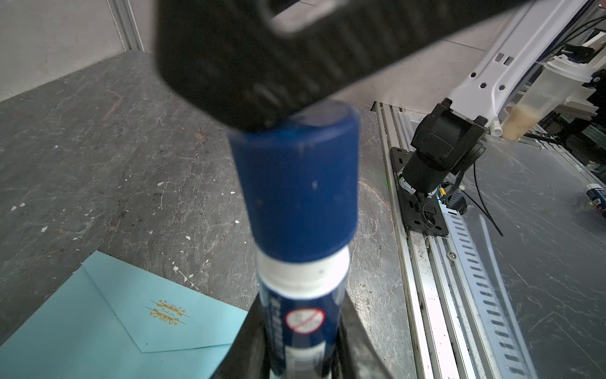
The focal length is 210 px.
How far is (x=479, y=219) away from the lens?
0.381m

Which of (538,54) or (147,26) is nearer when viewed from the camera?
(538,54)

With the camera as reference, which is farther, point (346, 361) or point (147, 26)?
point (147, 26)

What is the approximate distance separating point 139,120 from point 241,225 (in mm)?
299

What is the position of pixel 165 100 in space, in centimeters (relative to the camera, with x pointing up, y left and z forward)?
(15.9, 29.7, 45.6)

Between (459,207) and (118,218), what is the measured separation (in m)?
0.542

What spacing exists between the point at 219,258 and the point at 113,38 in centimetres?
68.1

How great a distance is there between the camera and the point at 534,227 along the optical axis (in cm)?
38.8

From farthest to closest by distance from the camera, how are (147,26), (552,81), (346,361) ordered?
(147,26) → (552,81) → (346,361)

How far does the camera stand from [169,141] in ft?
1.233

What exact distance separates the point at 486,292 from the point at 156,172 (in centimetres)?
50.5

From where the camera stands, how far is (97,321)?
20.0 centimetres

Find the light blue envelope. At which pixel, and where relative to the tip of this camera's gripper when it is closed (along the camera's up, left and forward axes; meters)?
[98,321], offset (-0.075, 0.193, 0.107)

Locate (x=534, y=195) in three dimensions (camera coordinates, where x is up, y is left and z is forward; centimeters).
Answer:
(-3.4, -49.6, 45.2)

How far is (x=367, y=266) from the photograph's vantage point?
0.288 meters

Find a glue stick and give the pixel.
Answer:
[295,196]

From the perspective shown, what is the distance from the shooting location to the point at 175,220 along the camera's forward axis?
0.282 metres

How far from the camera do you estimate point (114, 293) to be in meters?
0.217

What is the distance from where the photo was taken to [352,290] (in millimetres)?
263
